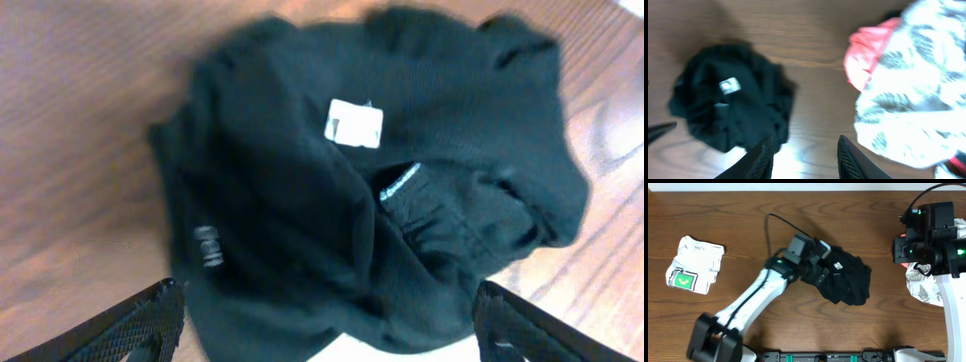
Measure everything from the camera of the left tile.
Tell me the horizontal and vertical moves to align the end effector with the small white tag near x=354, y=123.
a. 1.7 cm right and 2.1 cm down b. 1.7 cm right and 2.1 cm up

b.

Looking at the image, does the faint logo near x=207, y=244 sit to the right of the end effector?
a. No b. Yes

a.

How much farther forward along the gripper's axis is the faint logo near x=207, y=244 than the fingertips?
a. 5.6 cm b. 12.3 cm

a.

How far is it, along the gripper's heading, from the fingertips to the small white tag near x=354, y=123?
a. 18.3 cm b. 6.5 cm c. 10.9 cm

c.

